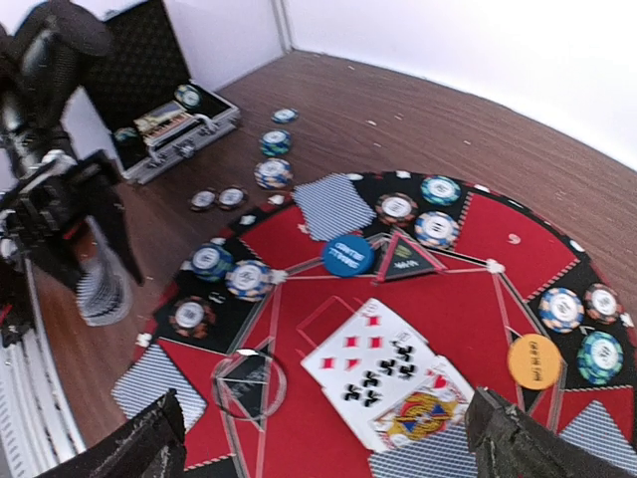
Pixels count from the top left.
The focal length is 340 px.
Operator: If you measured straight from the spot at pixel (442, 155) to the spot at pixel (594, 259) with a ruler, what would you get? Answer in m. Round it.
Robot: A straight line from the spot at pixel (442, 155) to the spot at pixel (594, 259) would be 0.22 metres long.
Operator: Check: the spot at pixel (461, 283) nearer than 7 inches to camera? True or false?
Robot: false
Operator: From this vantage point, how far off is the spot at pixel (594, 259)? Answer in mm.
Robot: The spot at pixel (594, 259) lies at roughly 276 millimetres from the camera.
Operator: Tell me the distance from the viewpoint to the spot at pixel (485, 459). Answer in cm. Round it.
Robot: The camera sees the spot at pixel (485, 459) at a depth of 8 centimetres.
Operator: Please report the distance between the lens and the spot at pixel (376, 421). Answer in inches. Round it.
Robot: The z-distance from the camera to the spot at pixel (376, 421) is 9 inches.
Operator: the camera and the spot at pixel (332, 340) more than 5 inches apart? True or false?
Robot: true
